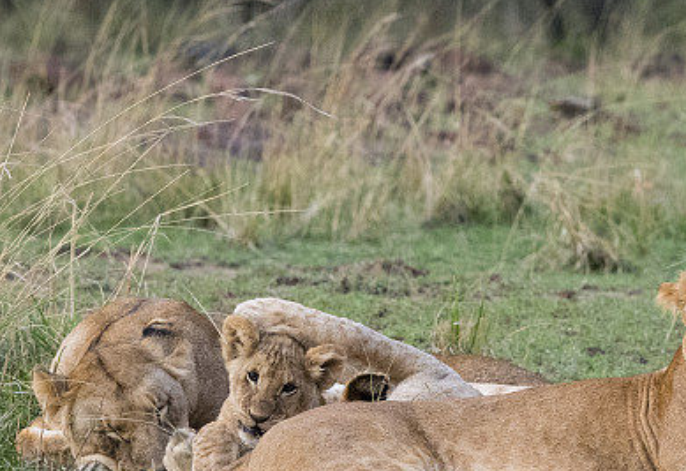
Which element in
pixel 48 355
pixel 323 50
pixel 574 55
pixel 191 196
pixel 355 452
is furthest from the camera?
pixel 574 55

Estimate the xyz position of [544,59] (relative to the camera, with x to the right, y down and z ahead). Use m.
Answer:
(1.63, -1.43, 31.06)

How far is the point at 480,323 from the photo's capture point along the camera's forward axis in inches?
656

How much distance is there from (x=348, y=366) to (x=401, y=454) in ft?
8.32

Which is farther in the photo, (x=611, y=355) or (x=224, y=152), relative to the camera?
(x=224, y=152)

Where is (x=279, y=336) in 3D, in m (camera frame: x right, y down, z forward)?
(-0.22, 0.36, 13.61)

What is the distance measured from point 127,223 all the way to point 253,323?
26.7ft

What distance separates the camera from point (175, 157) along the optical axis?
75.4 feet

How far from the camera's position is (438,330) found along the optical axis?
654 inches

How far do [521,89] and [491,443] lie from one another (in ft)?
56.4

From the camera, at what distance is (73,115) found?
2092cm

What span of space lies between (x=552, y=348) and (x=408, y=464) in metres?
6.39

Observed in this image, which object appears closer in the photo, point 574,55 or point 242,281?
point 242,281

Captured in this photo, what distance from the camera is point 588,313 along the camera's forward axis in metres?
19.2

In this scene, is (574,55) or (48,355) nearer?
(48,355)

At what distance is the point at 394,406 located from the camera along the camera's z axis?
1191 centimetres

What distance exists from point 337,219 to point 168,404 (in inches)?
338

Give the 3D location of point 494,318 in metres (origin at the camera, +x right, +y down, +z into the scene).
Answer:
(0.73, 0.40, 18.39)

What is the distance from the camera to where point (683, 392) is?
1130 cm

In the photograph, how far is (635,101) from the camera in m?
28.6

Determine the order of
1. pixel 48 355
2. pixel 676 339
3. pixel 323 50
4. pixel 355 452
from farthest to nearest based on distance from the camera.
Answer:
pixel 323 50 > pixel 676 339 > pixel 48 355 > pixel 355 452

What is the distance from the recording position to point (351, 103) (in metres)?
24.0

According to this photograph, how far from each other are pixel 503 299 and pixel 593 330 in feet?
4.12
